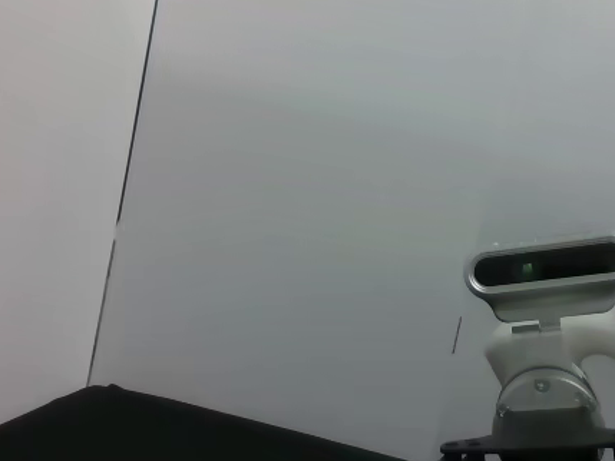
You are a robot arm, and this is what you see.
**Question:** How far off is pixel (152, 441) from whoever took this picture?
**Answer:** Roughly 87.0cm.

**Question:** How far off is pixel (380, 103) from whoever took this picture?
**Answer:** Roughly 92.7cm.

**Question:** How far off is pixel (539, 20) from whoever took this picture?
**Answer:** Roughly 120.1cm.

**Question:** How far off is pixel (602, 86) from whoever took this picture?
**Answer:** Roughly 119.3cm.

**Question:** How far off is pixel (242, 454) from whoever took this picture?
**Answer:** Roughly 87.6cm.

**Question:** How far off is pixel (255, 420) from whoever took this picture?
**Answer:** Roughly 96.0cm.

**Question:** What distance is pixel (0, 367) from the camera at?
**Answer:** About 81.4cm.

